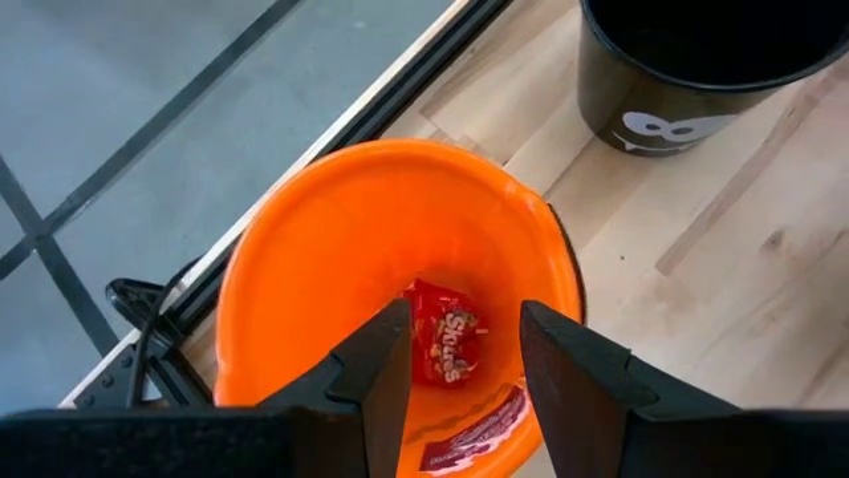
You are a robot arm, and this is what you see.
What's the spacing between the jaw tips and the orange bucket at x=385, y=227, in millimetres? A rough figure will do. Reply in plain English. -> The separation between the fingertips and the orange bucket at x=385, y=227 measures 173 millimeters.
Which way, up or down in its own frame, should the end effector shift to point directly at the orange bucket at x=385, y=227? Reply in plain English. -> In the end effector's frame, pointing straight at the orange bucket at x=385, y=227 requires the gripper to move down.
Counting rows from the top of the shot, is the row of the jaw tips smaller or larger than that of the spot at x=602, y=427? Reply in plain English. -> The row number is smaller for the jaw tips.
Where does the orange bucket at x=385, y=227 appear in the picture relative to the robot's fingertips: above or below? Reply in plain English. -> The orange bucket at x=385, y=227 appears above the robot's fingertips in the picture.
